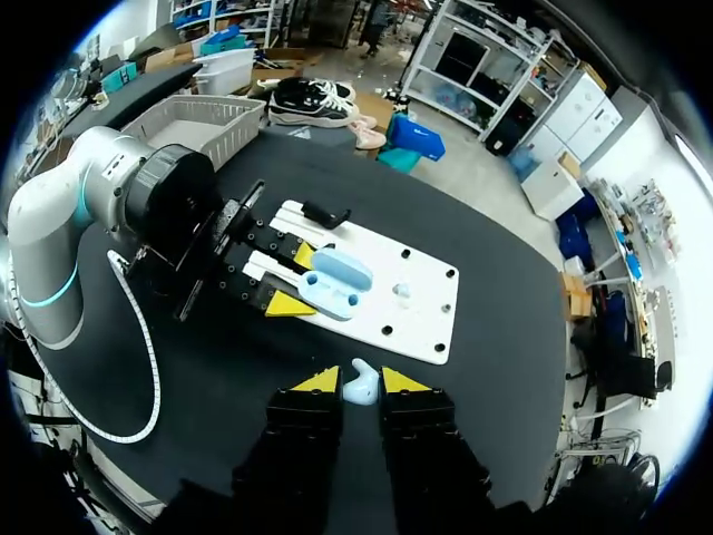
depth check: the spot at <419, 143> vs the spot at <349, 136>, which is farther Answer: the spot at <419, 143>
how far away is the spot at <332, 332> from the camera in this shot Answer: 11.2 in
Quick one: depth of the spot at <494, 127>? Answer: 84.4 in
